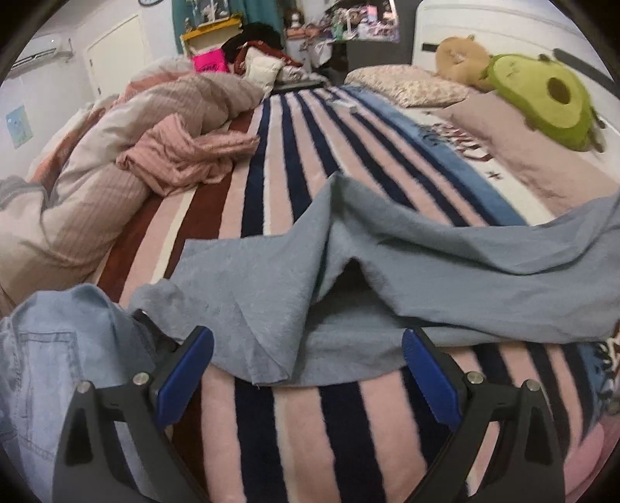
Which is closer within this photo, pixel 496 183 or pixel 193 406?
pixel 193 406

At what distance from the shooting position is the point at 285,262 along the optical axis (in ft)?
0.69

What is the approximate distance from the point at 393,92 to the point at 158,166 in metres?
0.78

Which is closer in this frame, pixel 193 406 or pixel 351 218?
pixel 193 406

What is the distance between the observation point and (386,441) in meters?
0.13

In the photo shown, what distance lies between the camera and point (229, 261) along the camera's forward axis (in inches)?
10.79

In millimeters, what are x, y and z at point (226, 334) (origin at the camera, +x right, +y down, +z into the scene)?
(-73, 66, 196)

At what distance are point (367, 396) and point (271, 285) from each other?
4.88 inches

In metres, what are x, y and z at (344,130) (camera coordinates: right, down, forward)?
(0.090, -0.323, 0.523)

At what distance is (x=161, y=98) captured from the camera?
38.9 cm

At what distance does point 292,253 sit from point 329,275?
41 millimetres

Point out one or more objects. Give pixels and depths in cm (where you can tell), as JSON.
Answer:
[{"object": "bunched pink duvet", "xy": [113, 170], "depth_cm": 32.6}, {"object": "striped blanket", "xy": [310, 426], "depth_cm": 15.2}, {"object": "green avocado plush", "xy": [543, 101]}, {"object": "denim garment", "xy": [47, 360]}]

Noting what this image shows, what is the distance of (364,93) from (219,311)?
3.267ft

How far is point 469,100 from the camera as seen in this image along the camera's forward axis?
45.4 centimetres

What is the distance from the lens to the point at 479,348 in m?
0.17

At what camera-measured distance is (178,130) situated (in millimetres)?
378

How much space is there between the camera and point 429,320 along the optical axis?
17.6cm

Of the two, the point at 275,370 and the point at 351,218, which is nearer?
the point at 275,370
